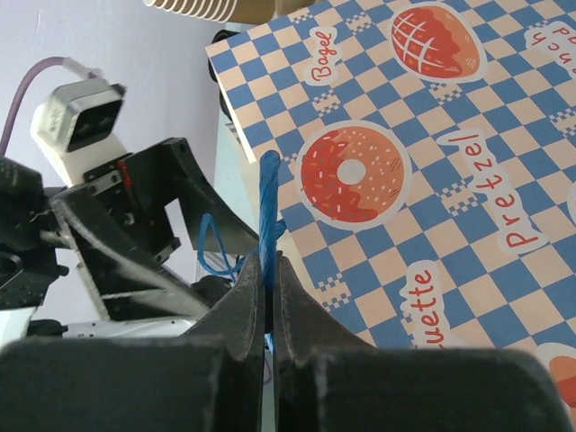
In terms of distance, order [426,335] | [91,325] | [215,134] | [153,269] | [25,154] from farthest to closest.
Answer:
[215,134]
[25,154]
[91,325]
[153,269]
[426,335]

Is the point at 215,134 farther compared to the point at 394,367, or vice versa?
the point at 215,134

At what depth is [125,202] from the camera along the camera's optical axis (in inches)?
11.13

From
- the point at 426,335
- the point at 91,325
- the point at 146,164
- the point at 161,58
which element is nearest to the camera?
the point at 426,335

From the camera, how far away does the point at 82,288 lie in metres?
0.818

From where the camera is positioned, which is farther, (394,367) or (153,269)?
(153,269)

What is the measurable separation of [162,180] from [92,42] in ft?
1.816

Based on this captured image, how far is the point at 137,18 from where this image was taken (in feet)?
2.432

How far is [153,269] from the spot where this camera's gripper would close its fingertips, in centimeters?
13.1

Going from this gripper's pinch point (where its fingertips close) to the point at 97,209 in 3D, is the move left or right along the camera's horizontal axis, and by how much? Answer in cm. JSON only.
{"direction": "left", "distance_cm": 11.5}

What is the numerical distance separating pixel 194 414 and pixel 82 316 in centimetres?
94.3

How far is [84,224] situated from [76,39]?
620 millimetres

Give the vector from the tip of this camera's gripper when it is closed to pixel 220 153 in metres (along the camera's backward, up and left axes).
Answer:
(-0.695, 0.154, 0.142)

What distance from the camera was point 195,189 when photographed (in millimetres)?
319

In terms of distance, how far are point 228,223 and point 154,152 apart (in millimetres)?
83

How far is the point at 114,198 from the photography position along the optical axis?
0.893 feet

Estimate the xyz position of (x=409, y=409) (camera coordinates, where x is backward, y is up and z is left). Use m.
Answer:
(-0.030, -0.015, -0.009)

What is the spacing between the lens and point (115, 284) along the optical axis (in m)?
0.258

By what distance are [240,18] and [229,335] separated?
2.118 feet

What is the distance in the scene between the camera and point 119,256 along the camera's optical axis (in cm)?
24.3

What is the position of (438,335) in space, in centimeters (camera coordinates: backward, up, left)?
(-16.6, -5.0, -6.4)

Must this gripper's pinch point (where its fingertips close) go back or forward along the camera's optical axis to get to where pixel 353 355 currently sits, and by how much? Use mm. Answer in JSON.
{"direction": "back", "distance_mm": 116}

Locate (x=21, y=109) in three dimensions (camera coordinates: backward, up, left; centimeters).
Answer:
(-67.1, 19.1, 47.8)

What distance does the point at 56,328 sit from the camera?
537 millimetres

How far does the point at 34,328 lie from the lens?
529 millimetres

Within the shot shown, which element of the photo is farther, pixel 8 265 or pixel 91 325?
pixel 91 325

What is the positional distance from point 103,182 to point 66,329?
0.391 metres
